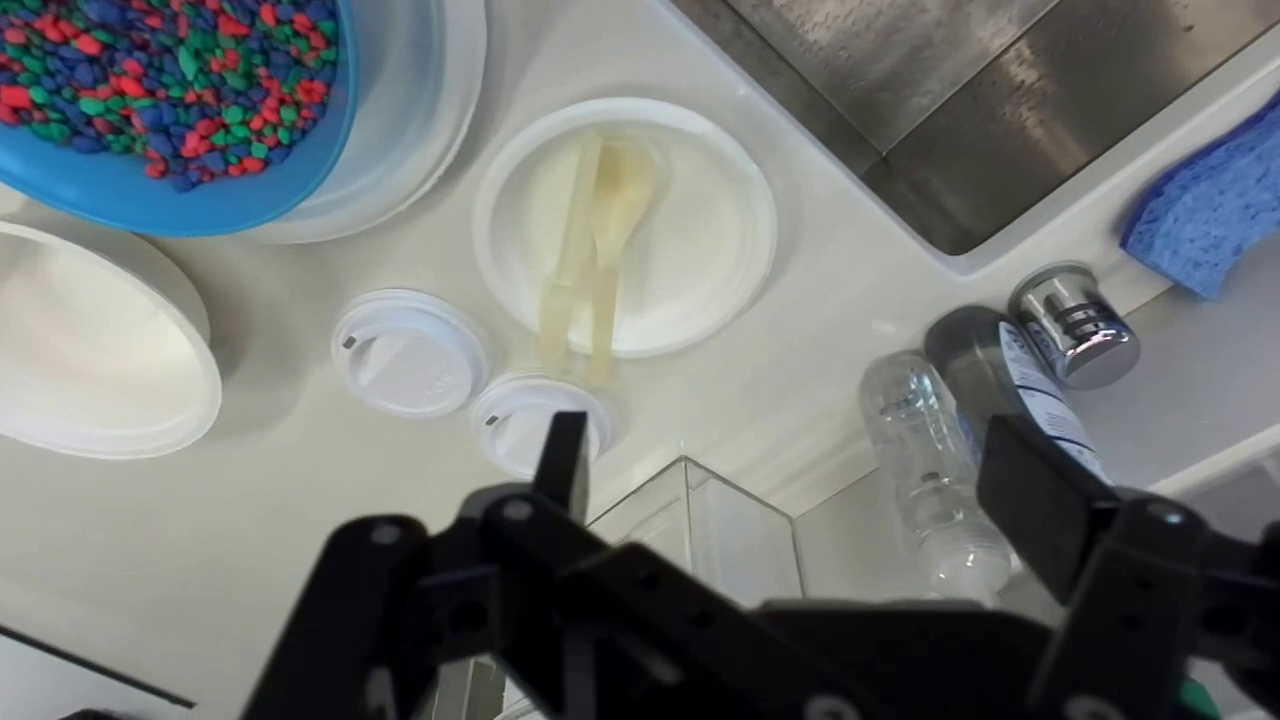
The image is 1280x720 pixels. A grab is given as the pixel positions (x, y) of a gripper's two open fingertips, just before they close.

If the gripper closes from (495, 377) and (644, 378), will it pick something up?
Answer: No

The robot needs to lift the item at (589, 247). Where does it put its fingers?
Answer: [[467, 237], [642, 243]]

